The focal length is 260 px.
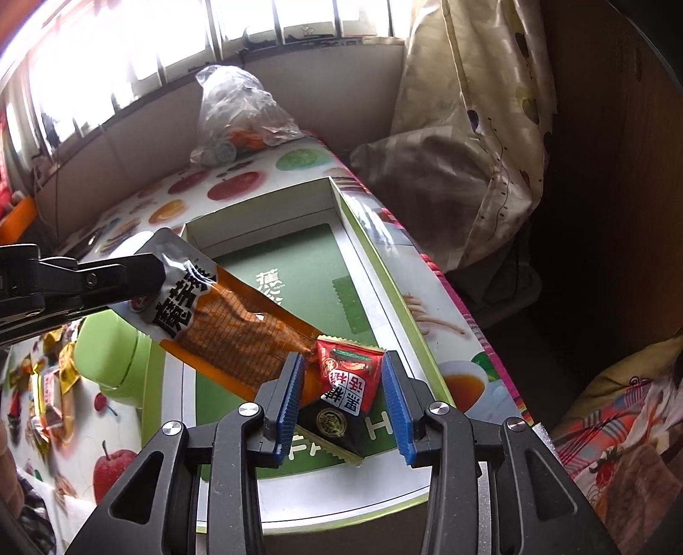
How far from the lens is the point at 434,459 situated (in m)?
0.062

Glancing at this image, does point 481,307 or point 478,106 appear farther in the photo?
point 481,307

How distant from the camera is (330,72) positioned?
45.7cm

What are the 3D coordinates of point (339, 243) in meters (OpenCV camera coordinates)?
(-0.001, -0.039, 0.213)

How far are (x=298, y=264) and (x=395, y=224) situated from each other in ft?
0.313

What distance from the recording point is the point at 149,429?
9.6 centimetres

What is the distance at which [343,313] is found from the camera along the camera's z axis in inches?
6.57

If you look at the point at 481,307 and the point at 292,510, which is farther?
the point at 481,307

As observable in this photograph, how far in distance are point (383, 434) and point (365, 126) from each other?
66.5 cm

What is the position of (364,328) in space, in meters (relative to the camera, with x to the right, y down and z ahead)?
(0.015, 0.023, 0.157)

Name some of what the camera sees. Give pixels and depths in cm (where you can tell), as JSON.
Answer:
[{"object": "red-and-black triangular packet", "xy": [348, 380]}, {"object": "shallow green box", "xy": [363, 256]}, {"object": "silver-and-orange snack packet", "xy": [231, 325], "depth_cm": 11.2}, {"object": "light green case", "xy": [115, 354]}]

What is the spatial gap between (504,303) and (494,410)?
52.1 centimetres

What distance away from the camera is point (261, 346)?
11.4 centimetres

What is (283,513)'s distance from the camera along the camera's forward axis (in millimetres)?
94

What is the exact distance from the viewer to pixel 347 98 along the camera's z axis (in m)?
0.510

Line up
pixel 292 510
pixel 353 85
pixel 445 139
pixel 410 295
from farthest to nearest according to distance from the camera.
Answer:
pixel 353 85
pixel 445 139
pixel 410 295
pixel 292 510

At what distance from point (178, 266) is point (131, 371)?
72 mm

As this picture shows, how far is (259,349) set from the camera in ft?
0.372
